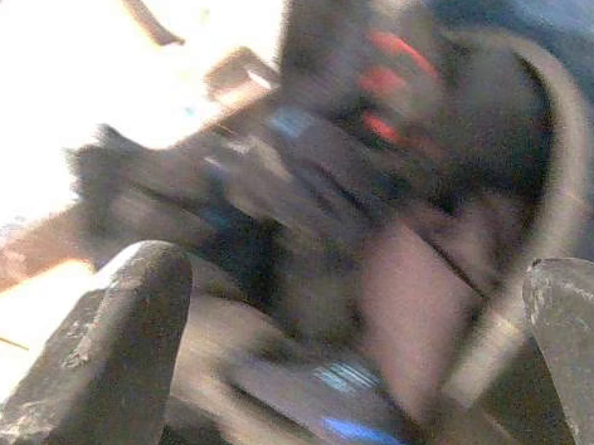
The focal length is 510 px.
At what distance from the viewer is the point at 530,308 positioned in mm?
101

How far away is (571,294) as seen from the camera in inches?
3.22

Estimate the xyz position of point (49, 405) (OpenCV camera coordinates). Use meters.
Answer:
(-0.027, 0.020, 0.057)

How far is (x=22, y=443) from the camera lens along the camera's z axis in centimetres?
5.4

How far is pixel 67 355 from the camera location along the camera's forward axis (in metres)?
0.064

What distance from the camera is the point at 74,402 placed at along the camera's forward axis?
5.8 centimetres

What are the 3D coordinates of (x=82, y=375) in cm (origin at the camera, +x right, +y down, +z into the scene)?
(-2.5, 1.8, 6.1)

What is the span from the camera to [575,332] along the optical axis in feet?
0.268

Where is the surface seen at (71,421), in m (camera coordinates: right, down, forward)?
(-0.025, 0.022, 0.057)

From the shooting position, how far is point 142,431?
75 mm

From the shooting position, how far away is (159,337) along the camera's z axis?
0.082 meters

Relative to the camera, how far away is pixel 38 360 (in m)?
0.065
